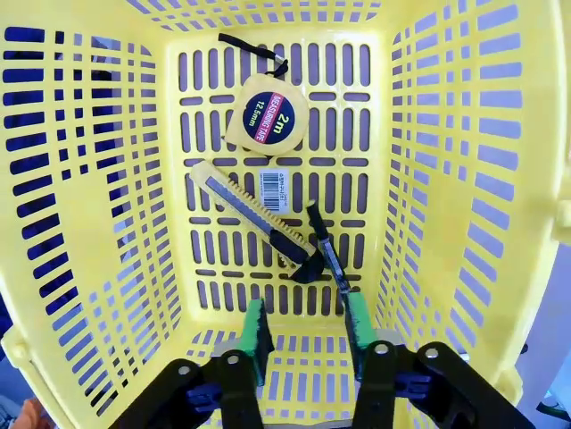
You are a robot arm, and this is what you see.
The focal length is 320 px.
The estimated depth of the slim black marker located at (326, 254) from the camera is 27.0 cm.
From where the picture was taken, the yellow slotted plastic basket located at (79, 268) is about 17.6 cm away.
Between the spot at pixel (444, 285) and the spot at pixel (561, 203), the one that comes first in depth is the spot at pixel (561, 203).
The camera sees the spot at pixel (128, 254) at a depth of 22.5 cm.
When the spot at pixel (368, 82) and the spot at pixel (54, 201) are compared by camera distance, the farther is the spot at pixel (368, 82).
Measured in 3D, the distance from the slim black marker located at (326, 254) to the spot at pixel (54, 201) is 20.9 cm.
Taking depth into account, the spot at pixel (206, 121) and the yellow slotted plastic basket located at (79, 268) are 15.5 cm apart.
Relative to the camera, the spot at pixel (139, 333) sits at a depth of 23.9 cm.
